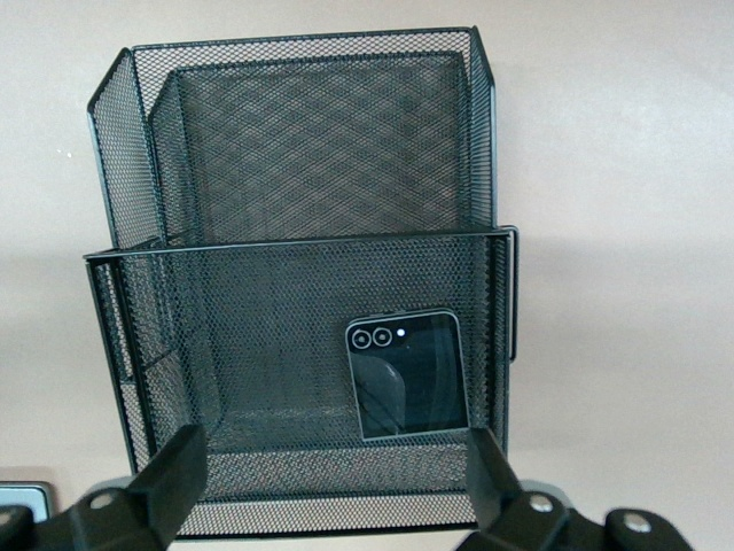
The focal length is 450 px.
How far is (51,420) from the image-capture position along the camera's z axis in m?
0.450

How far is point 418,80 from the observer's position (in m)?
0.375

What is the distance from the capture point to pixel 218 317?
1.370 feet

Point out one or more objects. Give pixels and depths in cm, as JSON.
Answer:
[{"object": "small squarish black phone", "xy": [405, 377], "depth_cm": 29.1}]

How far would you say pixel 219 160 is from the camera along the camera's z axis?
1.282 ft

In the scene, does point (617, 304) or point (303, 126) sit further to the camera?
point (617, 304)

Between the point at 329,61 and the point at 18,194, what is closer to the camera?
the point at 329,61

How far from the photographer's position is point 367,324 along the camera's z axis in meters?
0.283

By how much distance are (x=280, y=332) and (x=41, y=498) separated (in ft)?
1.047

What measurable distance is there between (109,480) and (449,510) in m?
0.371

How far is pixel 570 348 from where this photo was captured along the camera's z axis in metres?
0.427

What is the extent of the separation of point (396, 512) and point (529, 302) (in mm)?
222

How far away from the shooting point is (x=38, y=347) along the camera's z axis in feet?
1.421

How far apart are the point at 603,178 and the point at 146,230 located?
38.0 cm

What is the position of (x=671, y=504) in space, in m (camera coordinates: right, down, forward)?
(0.317, 0.239, 0.463)

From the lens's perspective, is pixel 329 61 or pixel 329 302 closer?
pixel 329 61

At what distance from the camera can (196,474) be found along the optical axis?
0.465 feet

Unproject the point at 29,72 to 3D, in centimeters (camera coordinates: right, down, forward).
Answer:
(-29.4, -17.6, 38.0)
